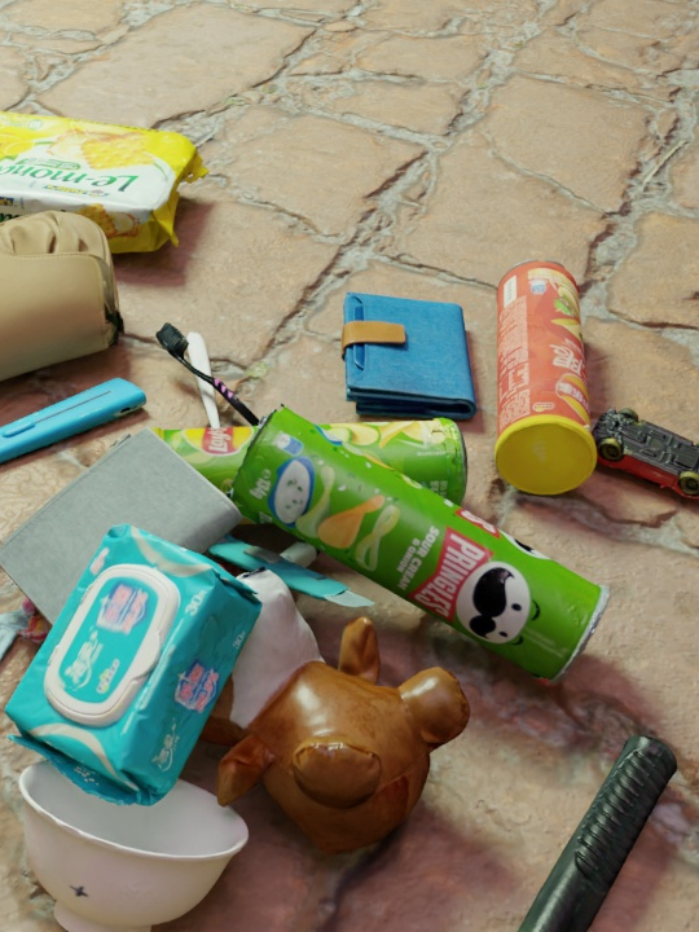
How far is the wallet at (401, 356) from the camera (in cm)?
95.9
